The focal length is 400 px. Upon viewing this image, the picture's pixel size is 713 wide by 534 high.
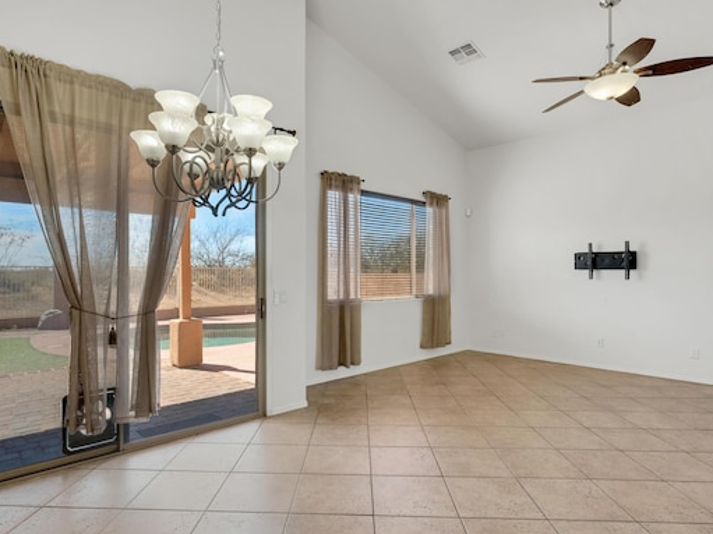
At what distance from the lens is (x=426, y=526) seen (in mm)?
2089

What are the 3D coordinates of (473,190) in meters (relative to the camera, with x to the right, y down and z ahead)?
(1.98, -1.30, 6.96)

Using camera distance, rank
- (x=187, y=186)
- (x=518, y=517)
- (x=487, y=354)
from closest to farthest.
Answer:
(x=518, y=517) < (x=187, y=186) < (x=487, y=354)

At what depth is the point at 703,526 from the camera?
213cm

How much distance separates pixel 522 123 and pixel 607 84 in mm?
2841

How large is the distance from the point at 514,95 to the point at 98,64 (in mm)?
4665

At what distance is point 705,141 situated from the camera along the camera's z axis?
494 cm

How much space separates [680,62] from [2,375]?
5172 millimetres

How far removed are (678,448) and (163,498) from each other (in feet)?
12.0

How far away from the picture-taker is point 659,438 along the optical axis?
10.7 feet

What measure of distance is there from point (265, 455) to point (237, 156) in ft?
6.91

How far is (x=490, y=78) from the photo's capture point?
201 inches

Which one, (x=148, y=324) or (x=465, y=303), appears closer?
(x=148, y=324)

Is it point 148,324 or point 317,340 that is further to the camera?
point 317,340

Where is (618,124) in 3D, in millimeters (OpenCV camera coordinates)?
(3478, -1886, 5529)

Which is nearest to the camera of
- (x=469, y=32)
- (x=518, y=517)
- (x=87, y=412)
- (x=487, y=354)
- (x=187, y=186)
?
(x=518, y=517)

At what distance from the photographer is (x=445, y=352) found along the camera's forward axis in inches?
258

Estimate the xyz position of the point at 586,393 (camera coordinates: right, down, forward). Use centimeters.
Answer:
(251, 139, 446)

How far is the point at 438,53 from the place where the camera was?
4.86m

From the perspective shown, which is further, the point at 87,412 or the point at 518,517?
the point at 87,412

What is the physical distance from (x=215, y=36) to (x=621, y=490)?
4.44 meters

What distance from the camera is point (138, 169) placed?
2.93m

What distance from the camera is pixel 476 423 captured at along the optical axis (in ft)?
11.7
